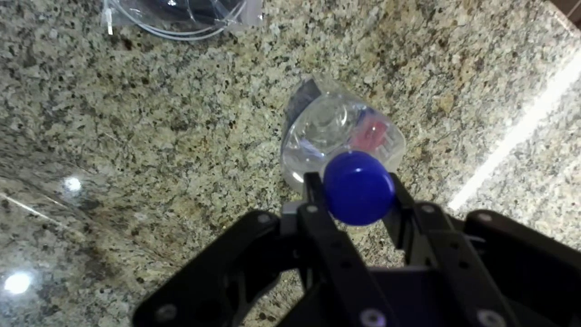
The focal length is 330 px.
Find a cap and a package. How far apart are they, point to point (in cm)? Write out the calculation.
Cap: pixel (357, 183), depth: about 14.5 cm
Package: pixel (178, 19), depth: about 36.2 cm
Gap across the image: about 22.5 cm
Depth gap = 36.2 - 14.5 = 21.7 cm
Total distance = sqrt(gap across the image^2 + depth gap^2) = sqrt(22.5^2 + 21.7^2) = 31.3 cm
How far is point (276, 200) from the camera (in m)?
0.43
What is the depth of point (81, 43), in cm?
36.2
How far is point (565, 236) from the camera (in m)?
0.47
